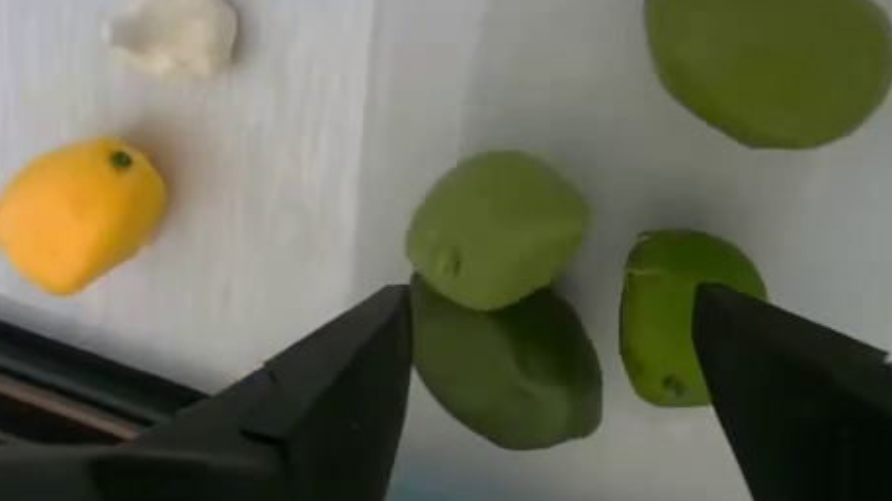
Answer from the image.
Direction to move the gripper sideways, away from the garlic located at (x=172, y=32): right.
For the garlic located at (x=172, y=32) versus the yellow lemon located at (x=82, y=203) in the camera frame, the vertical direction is up.
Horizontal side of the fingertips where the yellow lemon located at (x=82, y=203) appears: left
